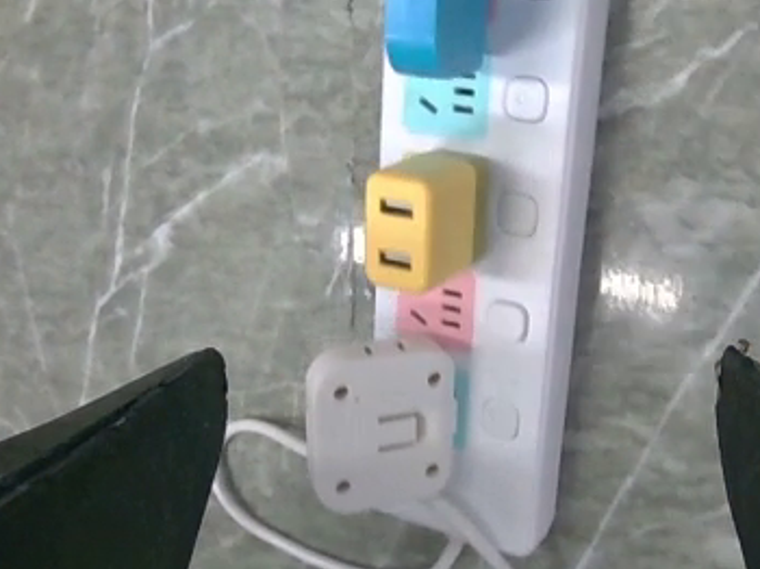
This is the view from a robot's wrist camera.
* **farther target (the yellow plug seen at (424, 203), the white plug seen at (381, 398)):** The white plug
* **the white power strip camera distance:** 30.0 centimeters
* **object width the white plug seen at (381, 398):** 5.8 centimeters
